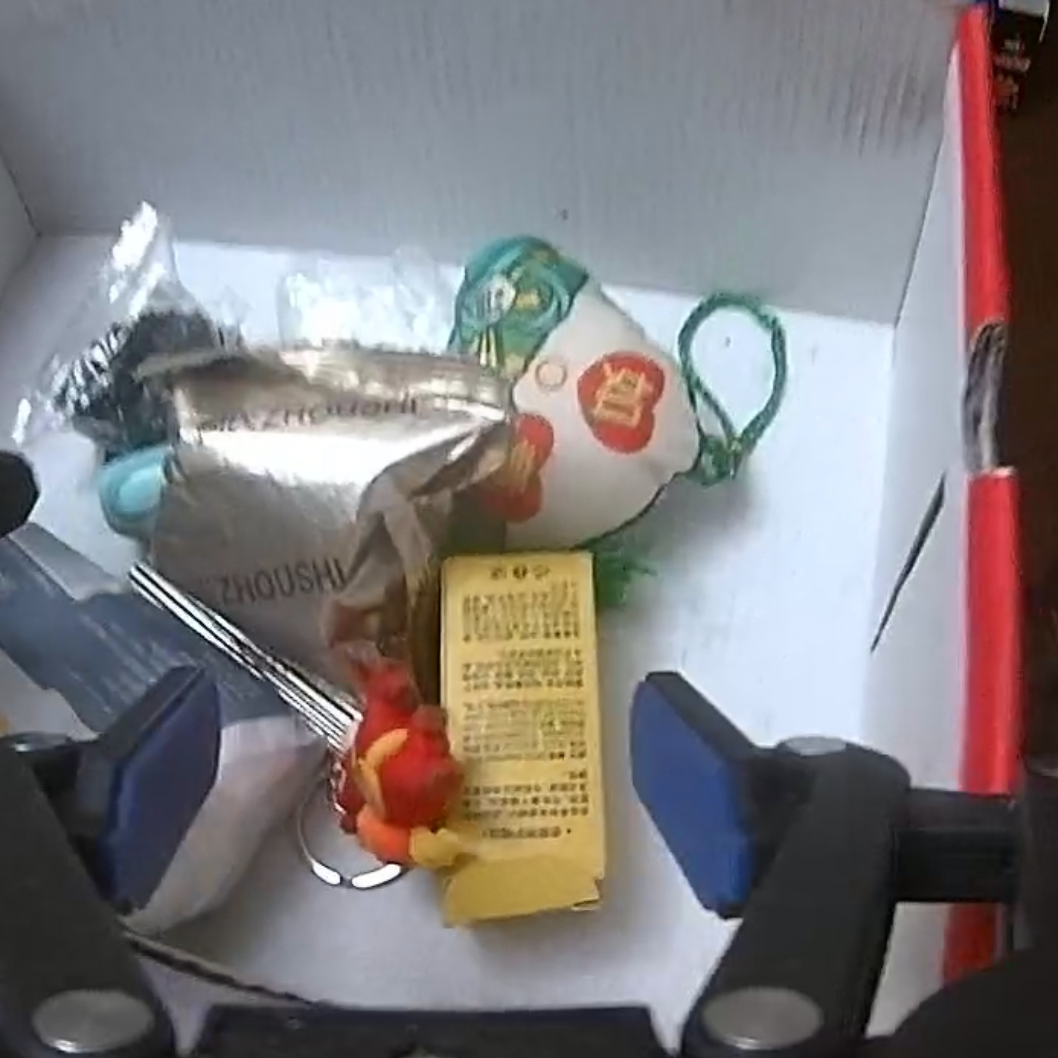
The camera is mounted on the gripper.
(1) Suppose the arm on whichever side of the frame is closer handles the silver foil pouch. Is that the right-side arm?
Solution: no
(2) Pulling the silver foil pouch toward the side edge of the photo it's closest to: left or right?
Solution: left
